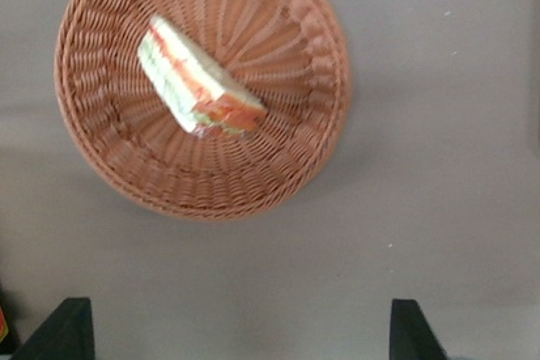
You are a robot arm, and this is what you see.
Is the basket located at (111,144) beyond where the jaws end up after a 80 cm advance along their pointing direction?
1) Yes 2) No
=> 2)
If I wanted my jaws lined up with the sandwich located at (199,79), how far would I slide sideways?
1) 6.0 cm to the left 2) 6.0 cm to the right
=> 1)
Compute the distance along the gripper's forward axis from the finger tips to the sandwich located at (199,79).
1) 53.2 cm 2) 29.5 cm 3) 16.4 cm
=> 2)
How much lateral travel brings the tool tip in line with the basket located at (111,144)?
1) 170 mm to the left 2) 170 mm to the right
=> 1)
